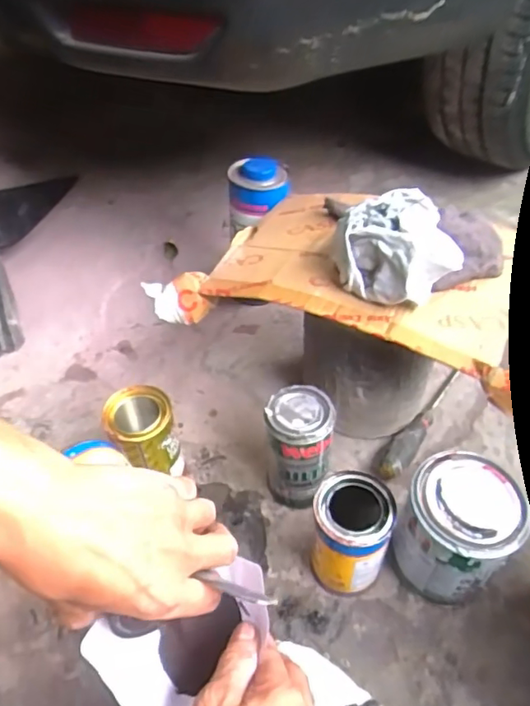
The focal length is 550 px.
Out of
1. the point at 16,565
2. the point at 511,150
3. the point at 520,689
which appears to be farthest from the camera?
the point at 511,150

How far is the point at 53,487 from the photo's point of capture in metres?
0.294

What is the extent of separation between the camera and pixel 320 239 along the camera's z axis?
2.080 ft

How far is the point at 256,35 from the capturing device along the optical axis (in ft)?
1.864

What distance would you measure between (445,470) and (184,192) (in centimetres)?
79.2

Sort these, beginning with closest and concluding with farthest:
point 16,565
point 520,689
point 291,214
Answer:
1. point 16,565
2. point 520,689
3. point 291,214

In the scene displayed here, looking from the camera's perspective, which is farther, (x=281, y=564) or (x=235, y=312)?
(x=235, y=312)

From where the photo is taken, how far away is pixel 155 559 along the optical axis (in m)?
0.310

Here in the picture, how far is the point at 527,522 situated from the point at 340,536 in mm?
164

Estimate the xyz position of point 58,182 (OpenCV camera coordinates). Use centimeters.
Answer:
(-36.0, -29.9, 96.8)

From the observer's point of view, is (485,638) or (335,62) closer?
(485,638)

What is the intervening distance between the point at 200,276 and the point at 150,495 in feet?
1.115

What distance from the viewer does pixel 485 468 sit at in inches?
20.61

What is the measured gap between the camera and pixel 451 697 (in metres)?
0.513

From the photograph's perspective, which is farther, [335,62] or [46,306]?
[46,306]

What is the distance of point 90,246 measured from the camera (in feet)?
3.281

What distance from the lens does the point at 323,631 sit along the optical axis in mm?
552

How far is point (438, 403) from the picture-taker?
0.729 meters

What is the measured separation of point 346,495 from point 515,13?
706 mm

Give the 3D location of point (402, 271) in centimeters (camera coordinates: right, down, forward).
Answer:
(13.0, -7.6, 52.1)

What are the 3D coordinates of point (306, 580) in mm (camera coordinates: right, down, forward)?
(44, 242, 589)

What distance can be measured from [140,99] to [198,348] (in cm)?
71.5

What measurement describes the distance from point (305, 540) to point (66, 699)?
11.04 inches
